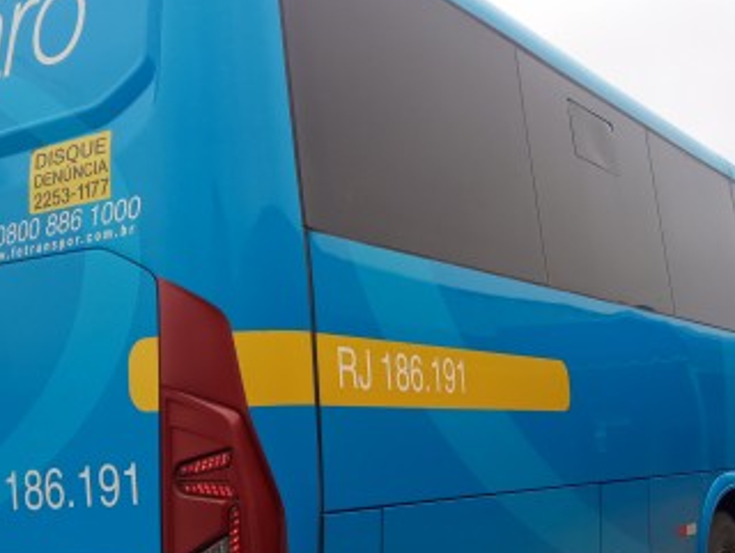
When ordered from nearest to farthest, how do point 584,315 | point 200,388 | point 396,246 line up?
point 200,388, point 396,246, point 584,315

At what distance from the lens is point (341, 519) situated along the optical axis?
345 centimetres

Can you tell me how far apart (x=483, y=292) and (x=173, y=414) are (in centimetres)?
148

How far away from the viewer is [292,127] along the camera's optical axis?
359cm

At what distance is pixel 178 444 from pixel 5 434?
689mm

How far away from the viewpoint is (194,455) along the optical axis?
3.28 meters

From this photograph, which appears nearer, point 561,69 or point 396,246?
point 396,246

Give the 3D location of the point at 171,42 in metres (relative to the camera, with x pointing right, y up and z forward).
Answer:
(-0.57, 0.68, 3.51)

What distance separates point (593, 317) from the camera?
5.26 m

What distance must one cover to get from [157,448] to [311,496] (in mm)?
447

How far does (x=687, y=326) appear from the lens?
6473mm

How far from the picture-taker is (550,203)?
5.16 meters

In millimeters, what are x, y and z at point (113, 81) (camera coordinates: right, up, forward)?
(-754, 579, 3593)

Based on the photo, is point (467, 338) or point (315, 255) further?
point (467, 338)

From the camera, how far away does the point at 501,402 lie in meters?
4.34

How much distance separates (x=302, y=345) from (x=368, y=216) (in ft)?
1.98

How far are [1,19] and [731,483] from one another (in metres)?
4.76

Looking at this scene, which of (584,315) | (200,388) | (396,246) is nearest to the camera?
(200,388)

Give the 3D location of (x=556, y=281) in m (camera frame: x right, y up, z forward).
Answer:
(0.77, -0.02, 4.98)

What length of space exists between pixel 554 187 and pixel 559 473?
1.27m

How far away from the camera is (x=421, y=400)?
3.86 m

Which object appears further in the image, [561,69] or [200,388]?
[561,69]

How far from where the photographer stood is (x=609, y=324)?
543 cm
